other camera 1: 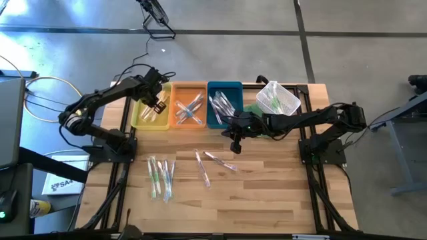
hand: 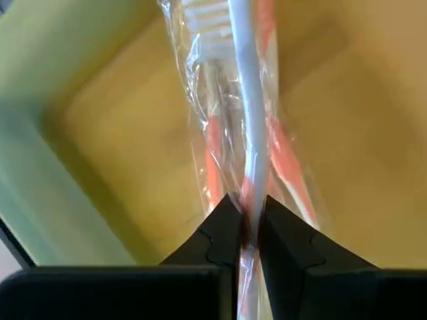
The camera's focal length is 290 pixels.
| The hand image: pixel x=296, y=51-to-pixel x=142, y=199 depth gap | 0.03 m. |
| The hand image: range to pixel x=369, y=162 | 0.15 m. |
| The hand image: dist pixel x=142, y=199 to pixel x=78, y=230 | 0.04 m. |
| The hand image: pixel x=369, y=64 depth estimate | 0.14 m. |
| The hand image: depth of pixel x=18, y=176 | 0.15 m. |
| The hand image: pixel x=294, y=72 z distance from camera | 0.15 m. |
